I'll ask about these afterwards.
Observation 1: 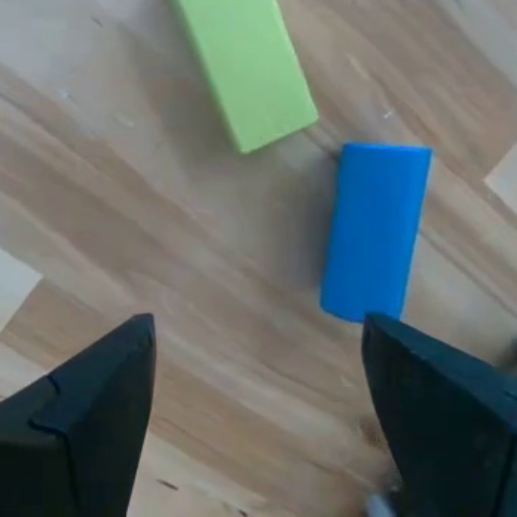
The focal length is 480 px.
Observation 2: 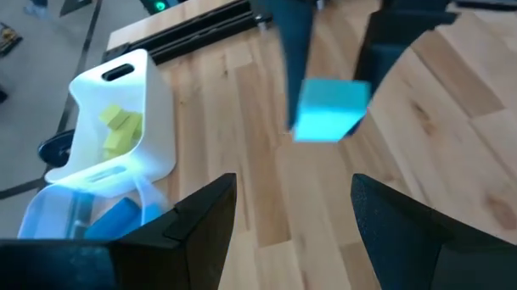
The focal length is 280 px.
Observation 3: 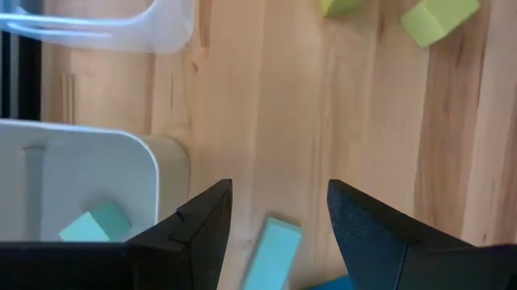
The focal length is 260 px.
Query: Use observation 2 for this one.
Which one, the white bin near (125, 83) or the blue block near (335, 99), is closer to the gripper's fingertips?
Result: The blue block.
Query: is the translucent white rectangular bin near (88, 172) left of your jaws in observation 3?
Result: Yes.
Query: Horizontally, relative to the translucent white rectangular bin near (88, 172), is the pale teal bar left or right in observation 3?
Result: Right.
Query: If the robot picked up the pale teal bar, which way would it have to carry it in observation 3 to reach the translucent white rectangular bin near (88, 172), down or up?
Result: Up.
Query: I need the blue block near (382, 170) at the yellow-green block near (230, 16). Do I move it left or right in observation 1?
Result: Left.
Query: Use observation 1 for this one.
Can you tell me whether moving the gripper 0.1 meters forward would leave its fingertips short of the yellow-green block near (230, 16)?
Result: No.
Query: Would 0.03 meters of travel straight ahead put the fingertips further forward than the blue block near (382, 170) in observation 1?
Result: No.
